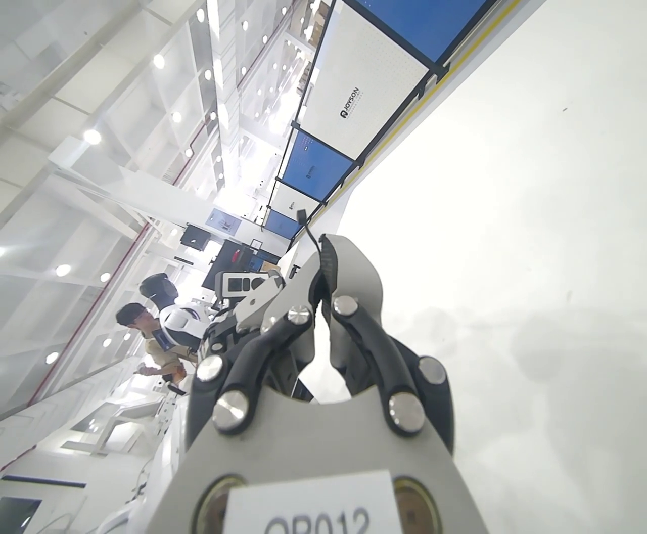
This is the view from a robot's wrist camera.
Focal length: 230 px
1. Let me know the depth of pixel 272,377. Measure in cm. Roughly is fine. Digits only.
7
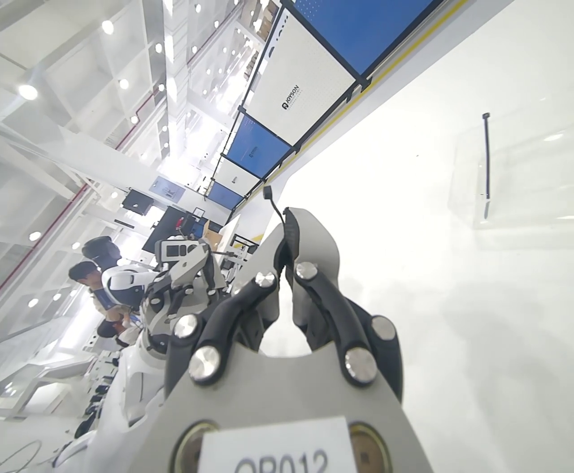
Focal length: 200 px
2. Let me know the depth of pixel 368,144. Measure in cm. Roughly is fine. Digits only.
44
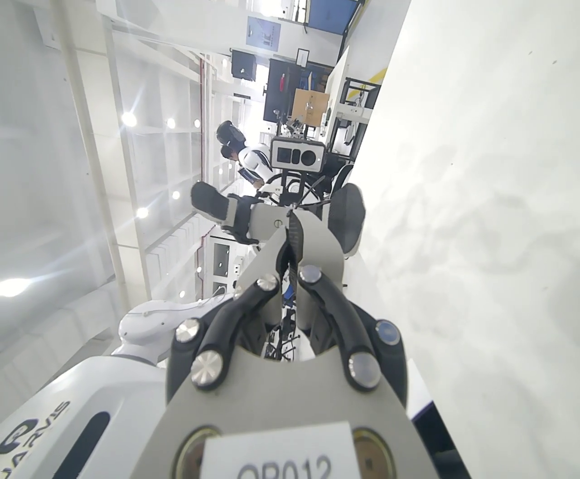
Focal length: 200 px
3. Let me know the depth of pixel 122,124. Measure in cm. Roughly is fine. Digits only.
300
